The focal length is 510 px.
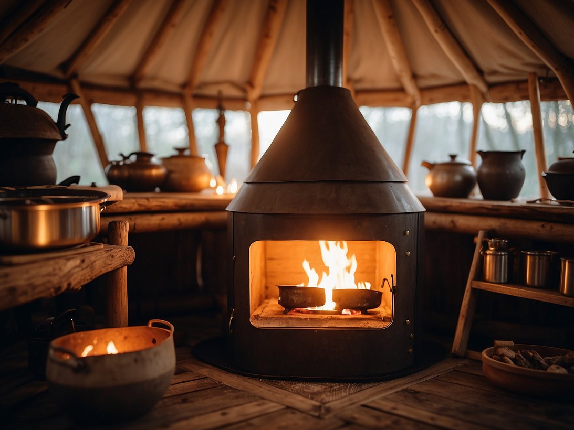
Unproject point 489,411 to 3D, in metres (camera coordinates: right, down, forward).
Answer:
(0.85, 0.82, 2.12)

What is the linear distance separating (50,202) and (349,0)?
8.44 ft

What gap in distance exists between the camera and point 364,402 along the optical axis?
7.24 feet

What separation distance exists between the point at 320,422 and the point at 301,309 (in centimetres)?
83

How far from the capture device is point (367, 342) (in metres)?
2.47

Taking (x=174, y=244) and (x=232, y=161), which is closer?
(x=174, y=244)

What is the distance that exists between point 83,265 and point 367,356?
137 cm

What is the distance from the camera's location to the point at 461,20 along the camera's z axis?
341cm

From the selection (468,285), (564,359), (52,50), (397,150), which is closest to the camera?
(564,359)

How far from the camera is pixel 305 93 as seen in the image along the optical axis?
9.12 feet

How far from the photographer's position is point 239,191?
8.87 ft

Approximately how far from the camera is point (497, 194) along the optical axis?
324cm

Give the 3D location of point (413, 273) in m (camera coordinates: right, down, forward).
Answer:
(0.63, 0.29, 2.52)

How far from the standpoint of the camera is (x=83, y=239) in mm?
1983

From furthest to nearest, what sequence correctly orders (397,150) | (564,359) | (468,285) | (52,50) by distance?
(397,150) > (52,50) > (468,285) > (564,359)

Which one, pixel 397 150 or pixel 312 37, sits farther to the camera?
pixel 397 150

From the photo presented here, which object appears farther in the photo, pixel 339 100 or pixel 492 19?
pixel 492 19

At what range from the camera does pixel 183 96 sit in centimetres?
431

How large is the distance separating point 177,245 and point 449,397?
2.38m

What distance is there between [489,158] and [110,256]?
7.80 ft

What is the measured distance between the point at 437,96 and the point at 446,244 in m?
1.26

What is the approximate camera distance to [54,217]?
1840 millimetres

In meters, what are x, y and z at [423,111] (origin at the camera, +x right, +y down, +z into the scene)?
(2.38, -1.80, 8.85)
